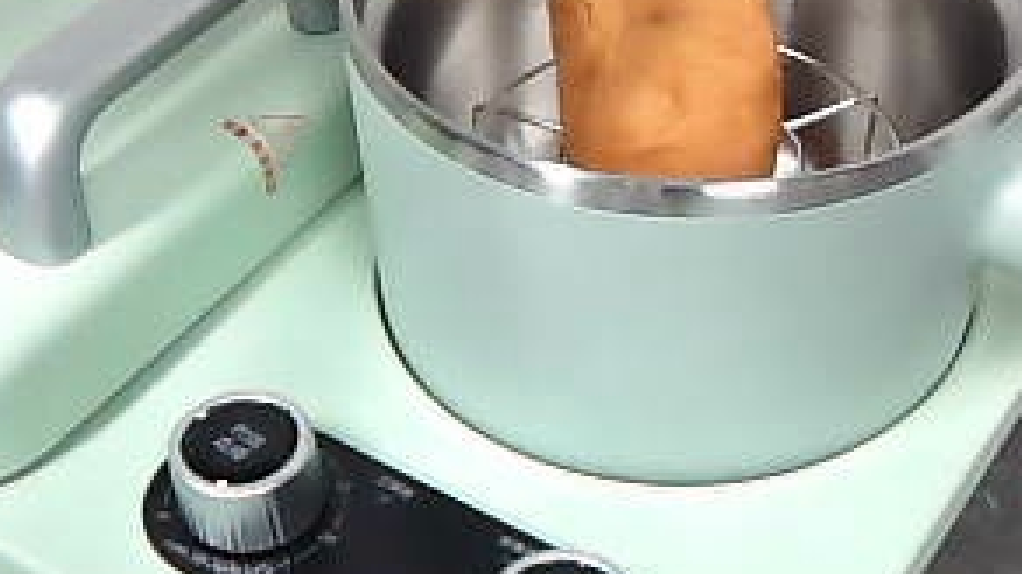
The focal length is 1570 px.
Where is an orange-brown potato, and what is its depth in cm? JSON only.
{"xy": [663, 43], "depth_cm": 34.2}
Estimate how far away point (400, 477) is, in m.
0.37
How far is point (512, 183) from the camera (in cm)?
31.3
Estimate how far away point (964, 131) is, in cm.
31.2
